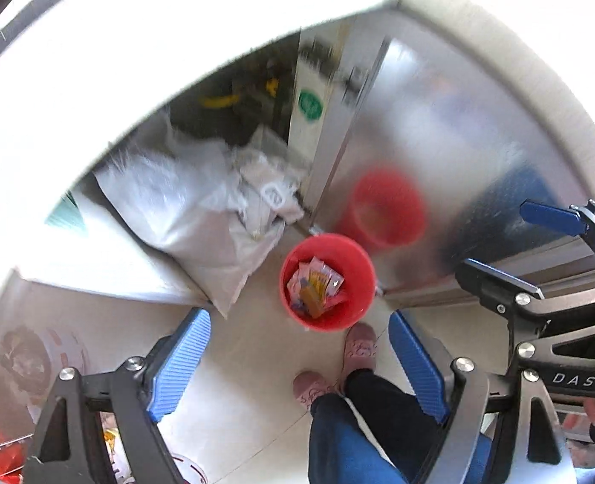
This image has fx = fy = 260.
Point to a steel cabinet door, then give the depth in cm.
(x=442, y=143), 24 centimeters
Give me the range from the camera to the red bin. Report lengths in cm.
73 centimeters
